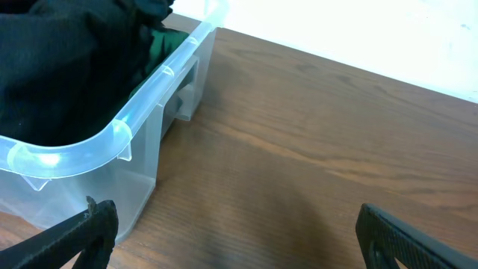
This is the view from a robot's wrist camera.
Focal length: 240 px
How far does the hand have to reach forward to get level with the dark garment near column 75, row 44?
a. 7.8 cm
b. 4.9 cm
a
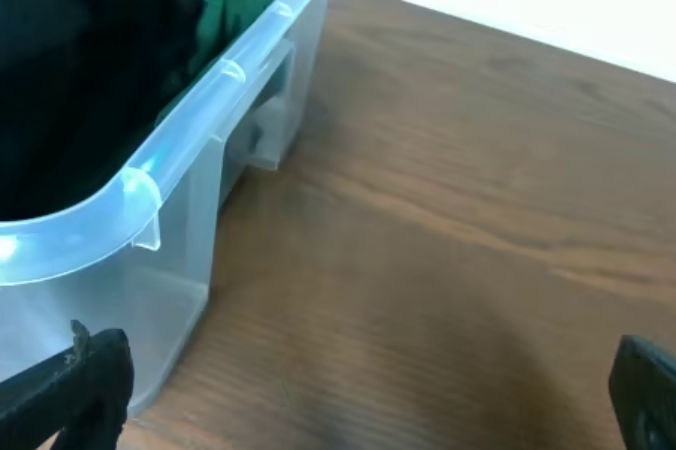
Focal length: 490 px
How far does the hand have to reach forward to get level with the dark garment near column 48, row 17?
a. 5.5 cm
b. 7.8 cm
b
